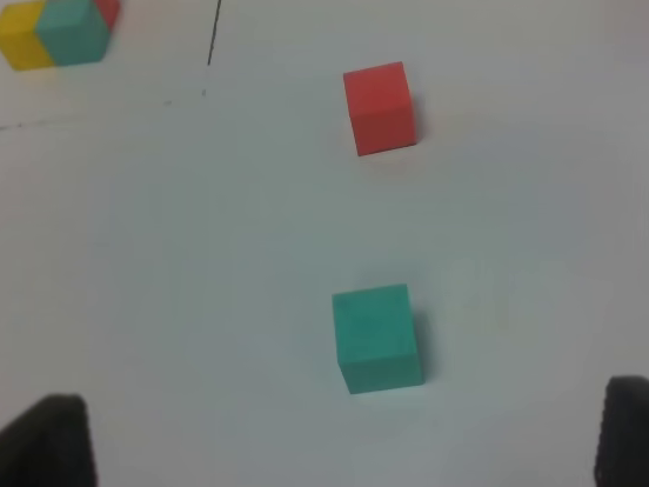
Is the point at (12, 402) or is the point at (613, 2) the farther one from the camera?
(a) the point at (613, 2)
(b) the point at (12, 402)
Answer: a
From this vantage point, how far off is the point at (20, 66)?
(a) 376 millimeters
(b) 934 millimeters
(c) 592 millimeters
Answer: c
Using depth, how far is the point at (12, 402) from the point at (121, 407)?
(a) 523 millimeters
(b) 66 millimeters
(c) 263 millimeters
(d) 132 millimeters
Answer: b
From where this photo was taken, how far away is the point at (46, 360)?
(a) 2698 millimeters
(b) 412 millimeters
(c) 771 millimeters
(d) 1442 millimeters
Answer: b
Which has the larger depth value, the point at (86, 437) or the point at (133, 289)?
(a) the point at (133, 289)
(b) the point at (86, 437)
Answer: a
